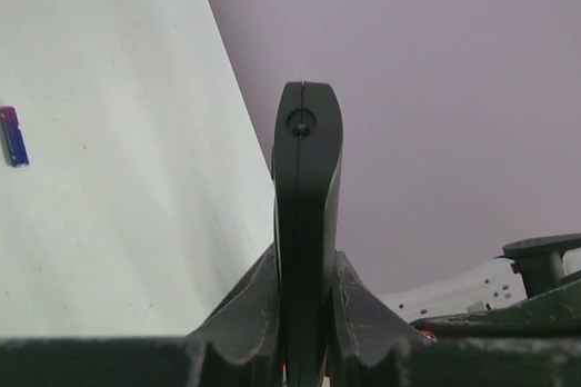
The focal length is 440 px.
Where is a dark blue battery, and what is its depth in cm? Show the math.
Pixel: (7, 112)
Edges: (6, 107), (20, 165)
Span in pixels = √((20 - 6)² + (165 - 107)²) = 60 px
Actual span ≈ 4.3 cm
Distance from the camera = focal length × actual span / span in pixels = 440 × 4.3 / 60 = 31.5 cm
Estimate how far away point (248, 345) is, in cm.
7.6
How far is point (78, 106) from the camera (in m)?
0.38
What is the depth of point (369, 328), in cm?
8.5
